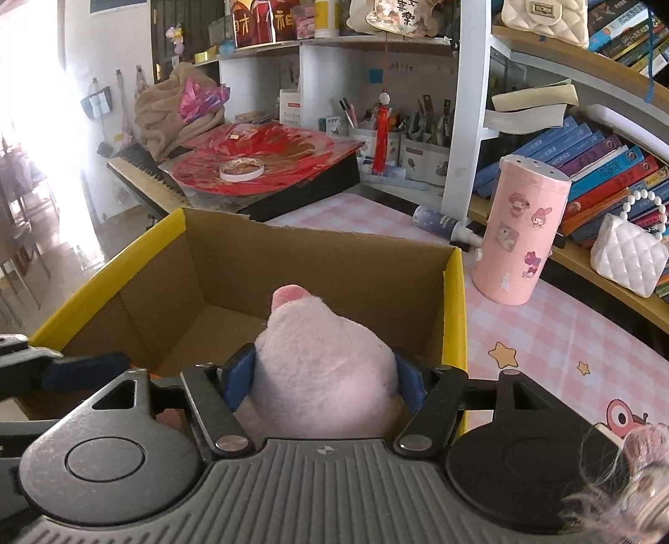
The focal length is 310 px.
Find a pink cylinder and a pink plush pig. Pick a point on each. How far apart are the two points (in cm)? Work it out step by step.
Pink cylinder: at (533, 191), depth ~ 24.9 cm
Pink plush pig: at (324, 376), depth ~ 10.5 cm
Difference across the image ~ 23.8 cm
Depth difference = 24.9 - 10.5 = 14.4 cm
Distance = sqrt(difference across the image**2 + depth difference**2) = sqrt(23.8**2 + 14.4**2) = 27.8 cm
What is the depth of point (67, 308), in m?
0.152
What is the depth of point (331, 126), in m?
0.692
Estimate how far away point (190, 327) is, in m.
0.299
